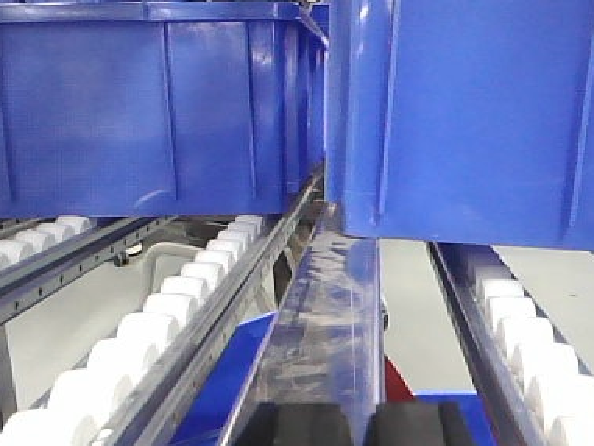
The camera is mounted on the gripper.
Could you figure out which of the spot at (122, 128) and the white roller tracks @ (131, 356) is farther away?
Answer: The spot at (122, 128).
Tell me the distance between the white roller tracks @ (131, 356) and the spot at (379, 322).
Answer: 10.9cm.
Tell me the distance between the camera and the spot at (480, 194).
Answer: 41.1cm.
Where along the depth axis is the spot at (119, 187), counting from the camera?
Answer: 65.2cm.
